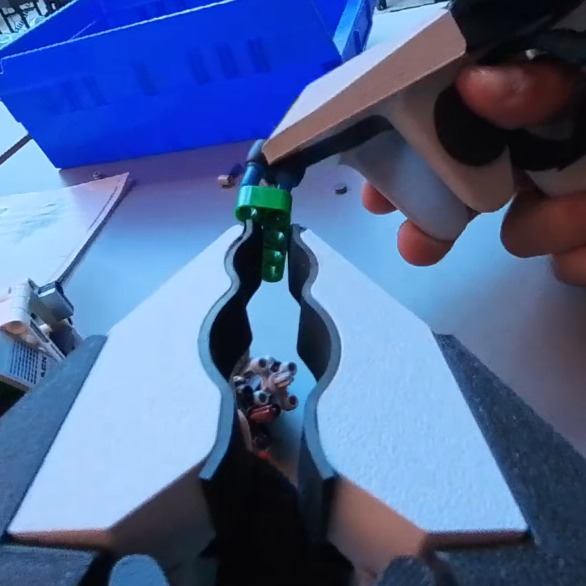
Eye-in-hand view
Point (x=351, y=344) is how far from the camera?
Approximately 9.5 cm
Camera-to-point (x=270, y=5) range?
Approximately 32.5 cm
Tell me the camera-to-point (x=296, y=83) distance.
Approximately 36.5 cm
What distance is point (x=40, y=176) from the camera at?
Approximately 47.3 cm
